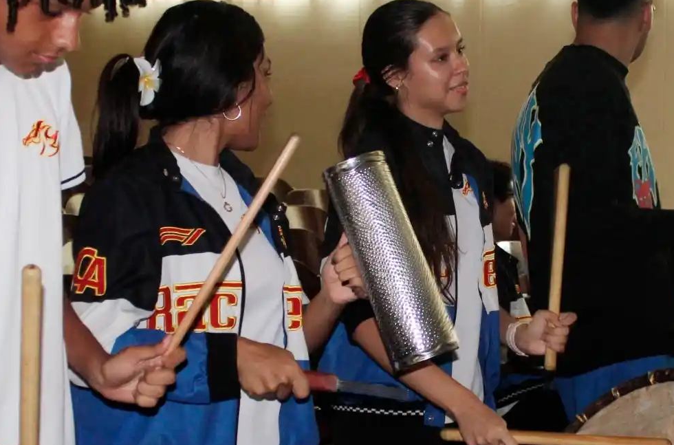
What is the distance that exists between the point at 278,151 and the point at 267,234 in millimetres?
6808

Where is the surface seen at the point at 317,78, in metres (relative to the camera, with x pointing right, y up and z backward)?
(-0.14, 1.02, -8.84)

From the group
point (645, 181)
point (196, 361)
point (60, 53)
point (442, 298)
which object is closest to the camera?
point (60, 53)

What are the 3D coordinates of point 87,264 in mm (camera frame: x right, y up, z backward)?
(-383, -65, -1937)

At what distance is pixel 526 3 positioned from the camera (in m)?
7.86

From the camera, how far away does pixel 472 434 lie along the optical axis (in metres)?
2.08

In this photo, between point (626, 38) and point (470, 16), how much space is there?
5131mm

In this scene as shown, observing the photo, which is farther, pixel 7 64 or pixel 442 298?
pixel 442 298

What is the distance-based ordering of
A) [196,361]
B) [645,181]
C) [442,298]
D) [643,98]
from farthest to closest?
[643,98] → [645,181] → [442,298] → [196,361]

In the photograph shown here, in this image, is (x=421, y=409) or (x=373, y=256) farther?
(x=421, y=409)

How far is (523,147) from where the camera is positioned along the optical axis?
288cm

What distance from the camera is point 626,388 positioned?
2345mm

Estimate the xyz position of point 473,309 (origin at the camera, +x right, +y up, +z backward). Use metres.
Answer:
(0.27, -0.17, -2.46)

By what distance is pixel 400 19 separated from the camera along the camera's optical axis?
2.56 m

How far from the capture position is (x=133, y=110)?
7.07 ft

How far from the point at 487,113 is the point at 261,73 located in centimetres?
606

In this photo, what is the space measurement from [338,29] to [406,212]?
652cm

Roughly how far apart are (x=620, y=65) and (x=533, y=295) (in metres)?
0.58

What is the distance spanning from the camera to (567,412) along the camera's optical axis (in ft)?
9.72

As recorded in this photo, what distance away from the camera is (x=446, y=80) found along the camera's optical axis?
8.30 feet

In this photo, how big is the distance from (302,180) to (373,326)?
6619 millimetres

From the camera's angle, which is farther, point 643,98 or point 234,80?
point 643,98

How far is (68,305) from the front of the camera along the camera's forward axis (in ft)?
6.04
